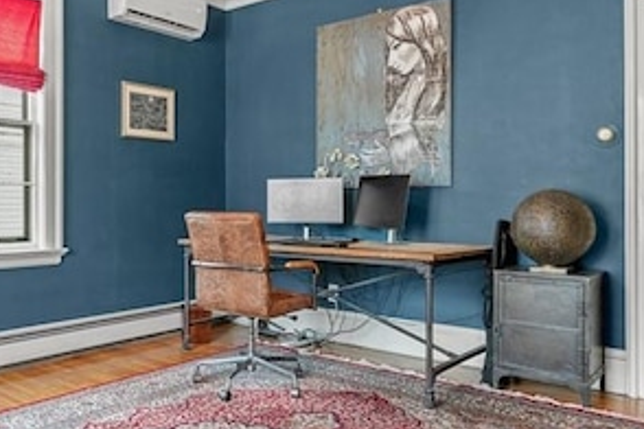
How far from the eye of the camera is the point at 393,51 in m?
4.39

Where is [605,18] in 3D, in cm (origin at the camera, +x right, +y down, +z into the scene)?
(155, -111, 373)

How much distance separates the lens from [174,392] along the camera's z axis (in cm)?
324

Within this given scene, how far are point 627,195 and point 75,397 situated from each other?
317 cm

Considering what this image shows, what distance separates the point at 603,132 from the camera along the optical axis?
146 inches

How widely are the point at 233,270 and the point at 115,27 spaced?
7.17ft

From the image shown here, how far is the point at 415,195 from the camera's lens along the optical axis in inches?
172

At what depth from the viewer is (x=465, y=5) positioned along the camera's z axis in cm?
413

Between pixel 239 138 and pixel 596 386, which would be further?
pixel 239 138

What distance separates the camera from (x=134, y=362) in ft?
12.6

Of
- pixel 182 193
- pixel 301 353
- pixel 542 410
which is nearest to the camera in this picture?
pixel 542 410

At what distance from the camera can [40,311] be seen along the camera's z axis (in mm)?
3792

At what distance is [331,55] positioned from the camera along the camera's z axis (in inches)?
183

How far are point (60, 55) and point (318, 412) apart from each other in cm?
281

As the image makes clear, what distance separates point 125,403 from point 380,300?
209 cm

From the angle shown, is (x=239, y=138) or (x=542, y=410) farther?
(x=239, y=138)

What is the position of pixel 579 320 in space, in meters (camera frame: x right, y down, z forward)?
(1.28, 0.54, 3.43)

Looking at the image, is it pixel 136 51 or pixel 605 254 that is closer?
pixel 605 254

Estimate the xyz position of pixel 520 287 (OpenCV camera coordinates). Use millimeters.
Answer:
(1043, 397, 3584)

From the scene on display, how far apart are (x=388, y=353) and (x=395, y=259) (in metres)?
1.35

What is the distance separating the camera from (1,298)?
3.56 meters

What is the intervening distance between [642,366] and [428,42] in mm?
2284

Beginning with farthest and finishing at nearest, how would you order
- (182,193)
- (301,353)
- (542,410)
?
(182,193)
(301,353)
(542,410)
